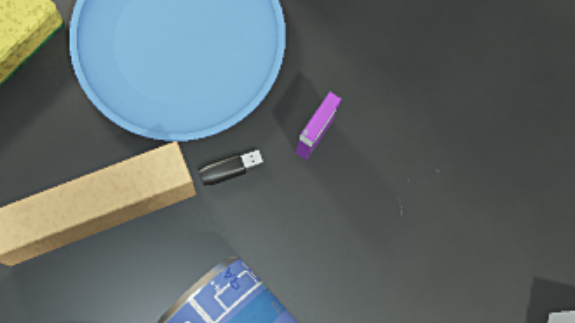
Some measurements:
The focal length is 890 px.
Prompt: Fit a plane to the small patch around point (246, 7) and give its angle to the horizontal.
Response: 21°

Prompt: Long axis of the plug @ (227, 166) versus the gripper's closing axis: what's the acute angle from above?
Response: 19°

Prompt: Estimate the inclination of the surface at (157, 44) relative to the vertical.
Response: 90°

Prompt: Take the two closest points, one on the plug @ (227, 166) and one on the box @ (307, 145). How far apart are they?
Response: 1 inch

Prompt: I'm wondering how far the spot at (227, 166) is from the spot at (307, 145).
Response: 2 inches

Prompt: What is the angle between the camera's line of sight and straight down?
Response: 12°

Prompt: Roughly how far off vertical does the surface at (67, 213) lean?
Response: 90°

